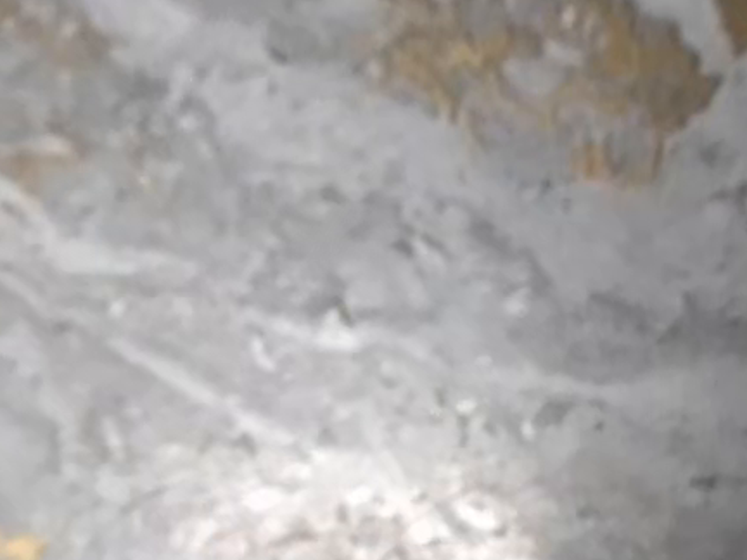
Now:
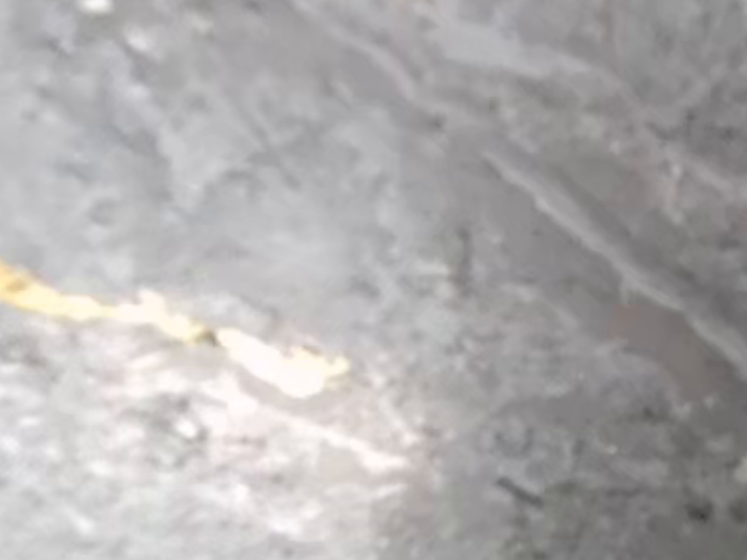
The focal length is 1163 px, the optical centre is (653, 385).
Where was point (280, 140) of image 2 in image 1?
out of view
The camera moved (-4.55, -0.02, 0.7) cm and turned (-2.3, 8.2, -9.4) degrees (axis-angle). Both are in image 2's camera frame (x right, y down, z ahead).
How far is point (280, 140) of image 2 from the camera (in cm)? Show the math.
In image 1: out of view, so can't triangulate
Depth: about 8.3 cm
